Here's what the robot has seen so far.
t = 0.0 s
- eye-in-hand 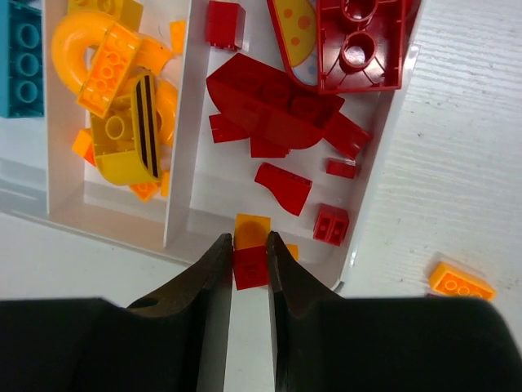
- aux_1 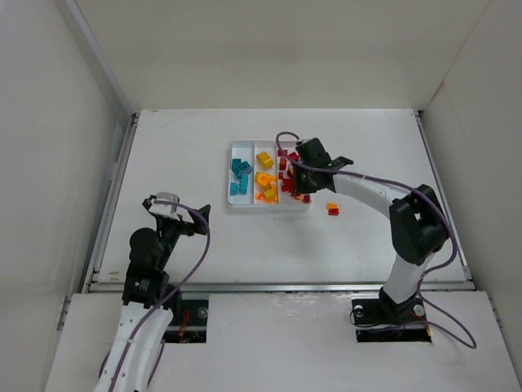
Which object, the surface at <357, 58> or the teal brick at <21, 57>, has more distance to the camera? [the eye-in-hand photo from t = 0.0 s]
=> the teal brick at <21, 57>
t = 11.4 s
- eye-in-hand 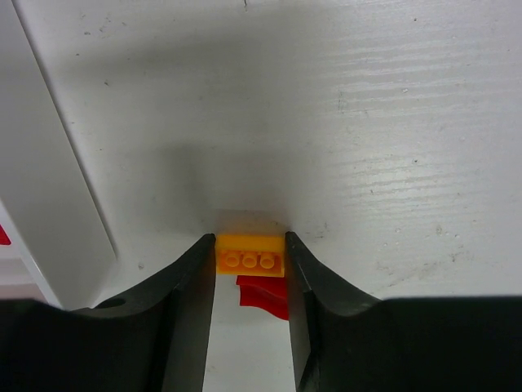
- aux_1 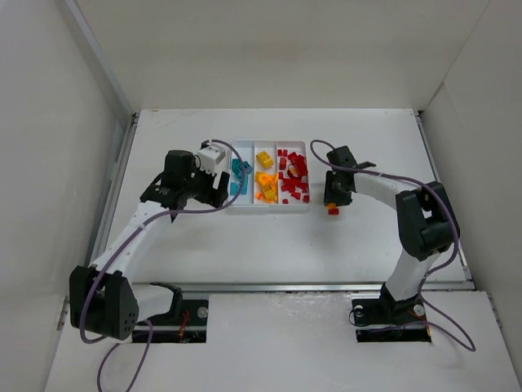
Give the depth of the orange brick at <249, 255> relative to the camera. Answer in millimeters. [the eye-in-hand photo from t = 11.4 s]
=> 145 millimeters
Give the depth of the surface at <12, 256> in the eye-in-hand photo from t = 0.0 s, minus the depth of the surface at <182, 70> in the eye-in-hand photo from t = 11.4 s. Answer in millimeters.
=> 156 millimeters
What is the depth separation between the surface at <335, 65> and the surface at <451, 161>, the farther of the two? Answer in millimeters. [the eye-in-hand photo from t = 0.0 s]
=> 52 millimeters
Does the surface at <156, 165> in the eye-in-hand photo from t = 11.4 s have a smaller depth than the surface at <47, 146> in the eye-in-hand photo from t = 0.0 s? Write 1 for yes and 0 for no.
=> 1
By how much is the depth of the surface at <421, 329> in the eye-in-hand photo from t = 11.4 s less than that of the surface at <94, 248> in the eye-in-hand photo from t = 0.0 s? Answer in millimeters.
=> 220 millimeters
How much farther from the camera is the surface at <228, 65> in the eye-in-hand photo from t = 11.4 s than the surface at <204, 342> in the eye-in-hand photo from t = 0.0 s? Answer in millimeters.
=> 49 millimeters
